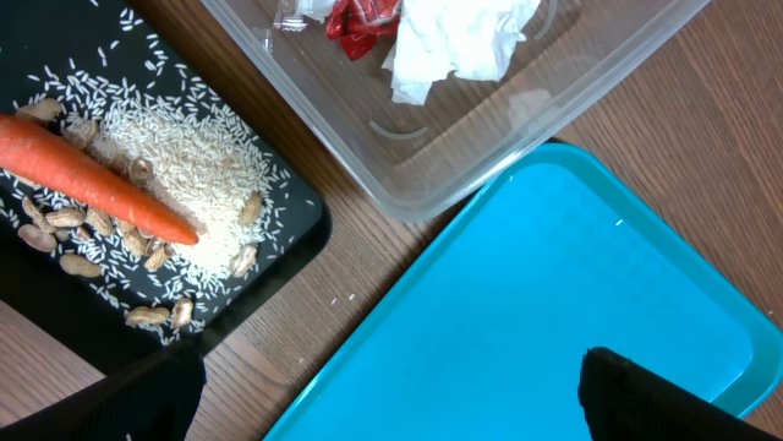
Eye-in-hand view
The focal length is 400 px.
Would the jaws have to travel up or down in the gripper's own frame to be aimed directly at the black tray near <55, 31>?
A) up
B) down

A

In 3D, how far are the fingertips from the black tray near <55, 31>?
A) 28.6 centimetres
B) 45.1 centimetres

A

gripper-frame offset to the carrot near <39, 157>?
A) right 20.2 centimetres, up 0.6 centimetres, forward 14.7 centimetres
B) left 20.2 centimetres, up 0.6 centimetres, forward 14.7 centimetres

B

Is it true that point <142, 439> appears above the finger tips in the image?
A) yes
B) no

B

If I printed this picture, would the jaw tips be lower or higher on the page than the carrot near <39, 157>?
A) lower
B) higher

A

